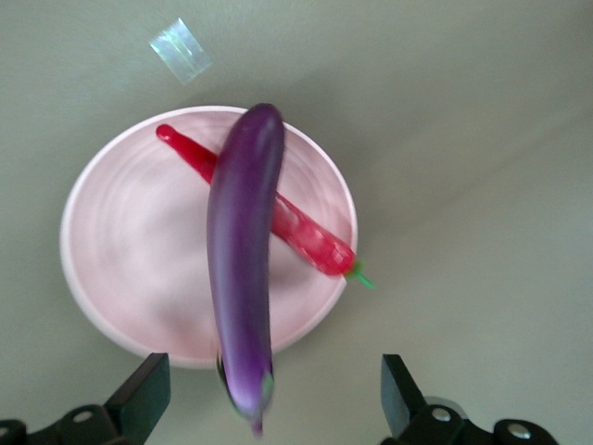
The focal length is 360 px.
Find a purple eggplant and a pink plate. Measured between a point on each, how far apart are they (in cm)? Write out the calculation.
Purple eggplant: at (242, 198), depth ≈ 21.2 cm
Pink plate: at (132, 236), depth ≈ 25.1 cm
Offset across the image ≈ 8.6 cm
Depth offset = 25.1 - 21.2 = 3.9 cm
Distance = sqrt(offset across the image^2 + depth offset^2) = sqrt(8.6^2 + 3.9^2) = 9.4 cm
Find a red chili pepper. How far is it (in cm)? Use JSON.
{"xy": [326, 252], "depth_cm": 25.7}
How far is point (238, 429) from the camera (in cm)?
35.1
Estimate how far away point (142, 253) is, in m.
0.257
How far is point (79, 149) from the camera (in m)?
0.230
